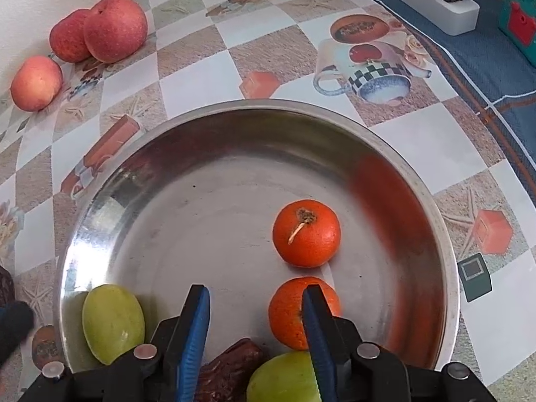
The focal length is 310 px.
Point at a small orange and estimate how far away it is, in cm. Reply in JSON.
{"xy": [305, 235], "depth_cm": 14.8}
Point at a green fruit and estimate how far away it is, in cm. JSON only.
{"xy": [283, 396], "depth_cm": 11.9}
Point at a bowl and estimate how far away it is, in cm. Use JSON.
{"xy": [188, 201], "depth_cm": 20.5}
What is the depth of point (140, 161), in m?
0.196
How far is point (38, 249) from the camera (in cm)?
22.9
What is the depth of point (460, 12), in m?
0.188
